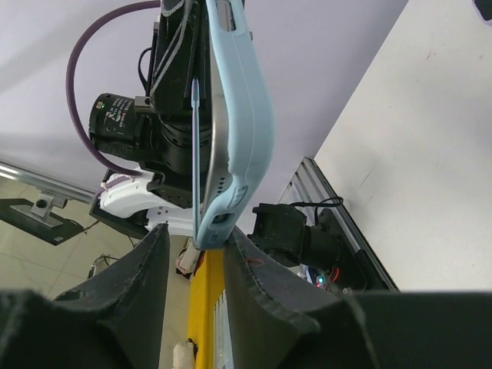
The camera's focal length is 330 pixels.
jaw tip to the light blue case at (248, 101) distance: 0.08 m
